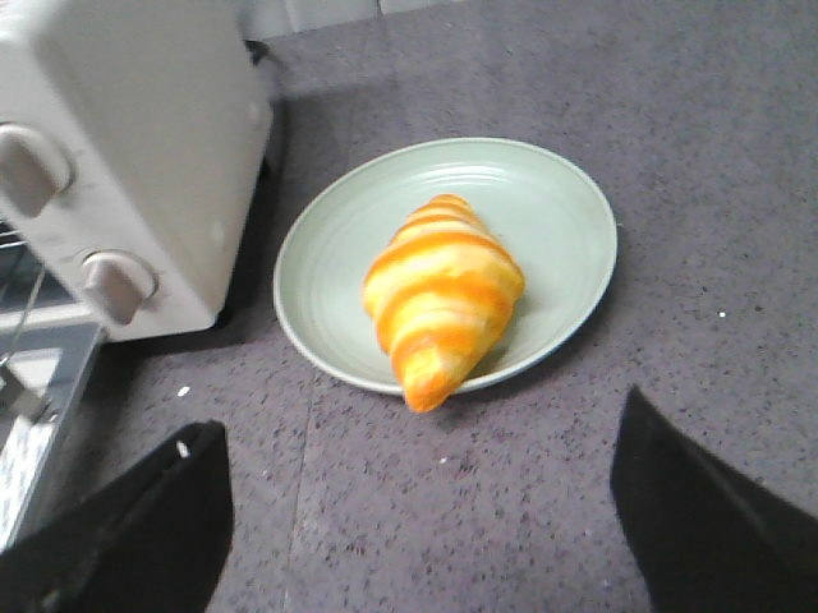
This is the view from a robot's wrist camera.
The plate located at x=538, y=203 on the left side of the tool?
nope

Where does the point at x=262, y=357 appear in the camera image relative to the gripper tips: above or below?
above

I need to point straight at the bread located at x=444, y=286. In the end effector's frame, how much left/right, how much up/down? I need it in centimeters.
1.4 centimeters to the right; 3.1 centimeters down

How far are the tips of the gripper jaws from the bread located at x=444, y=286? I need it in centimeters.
18.4 centimeters

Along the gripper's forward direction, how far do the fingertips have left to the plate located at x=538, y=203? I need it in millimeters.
286 millimeters

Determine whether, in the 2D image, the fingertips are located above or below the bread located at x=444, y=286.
below

